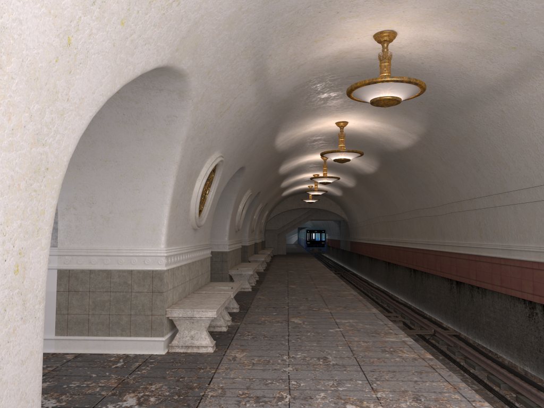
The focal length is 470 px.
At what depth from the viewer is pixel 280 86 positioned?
23.2ft

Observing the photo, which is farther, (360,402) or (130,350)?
(130,350)

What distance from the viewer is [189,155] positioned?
579 centimetres

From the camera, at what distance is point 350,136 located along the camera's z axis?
1244 centimetres

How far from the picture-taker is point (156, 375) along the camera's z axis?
4.65 m

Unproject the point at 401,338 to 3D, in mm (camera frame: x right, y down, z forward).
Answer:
(1758, 1822, 6375)

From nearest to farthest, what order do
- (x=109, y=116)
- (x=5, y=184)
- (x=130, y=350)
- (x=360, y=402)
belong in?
(x=5, y=184)
(x=360, y=402)
(x=109, y=116)
(x=130, y=350)

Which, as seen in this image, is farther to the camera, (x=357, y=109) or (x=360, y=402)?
(x=357, y=109)

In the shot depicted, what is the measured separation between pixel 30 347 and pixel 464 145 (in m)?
8.34

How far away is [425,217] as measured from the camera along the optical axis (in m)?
13.7

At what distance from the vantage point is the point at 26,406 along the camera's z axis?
8.64 feet

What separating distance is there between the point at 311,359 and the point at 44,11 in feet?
14.2

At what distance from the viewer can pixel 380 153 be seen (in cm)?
1337

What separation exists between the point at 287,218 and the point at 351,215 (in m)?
4.83

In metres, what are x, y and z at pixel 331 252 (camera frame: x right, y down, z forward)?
(5.65, 4.59, 44.50)

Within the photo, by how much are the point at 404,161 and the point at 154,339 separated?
9.06m

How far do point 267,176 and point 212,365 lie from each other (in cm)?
1013

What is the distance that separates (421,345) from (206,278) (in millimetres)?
5552

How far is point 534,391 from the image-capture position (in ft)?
21.9

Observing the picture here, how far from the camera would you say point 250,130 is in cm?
815

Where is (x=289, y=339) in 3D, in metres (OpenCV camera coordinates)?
(0.23, 1.81, 6.30)

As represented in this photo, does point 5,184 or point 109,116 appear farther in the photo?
point 109,116

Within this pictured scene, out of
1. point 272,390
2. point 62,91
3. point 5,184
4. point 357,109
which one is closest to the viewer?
point 5,184
